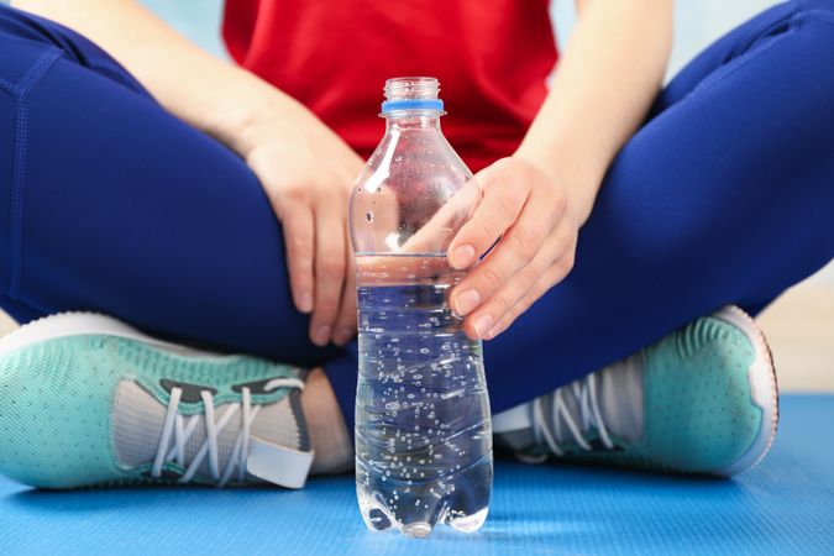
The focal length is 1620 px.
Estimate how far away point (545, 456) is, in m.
0.996
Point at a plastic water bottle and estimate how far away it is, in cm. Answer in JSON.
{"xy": [417, 330], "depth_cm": 84.6}
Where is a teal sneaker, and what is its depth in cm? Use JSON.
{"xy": [661, 405], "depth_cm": 94.6}
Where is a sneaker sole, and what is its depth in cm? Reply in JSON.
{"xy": [758, 389], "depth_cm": 91.1}
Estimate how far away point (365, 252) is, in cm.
86.5
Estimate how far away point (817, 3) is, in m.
0.907
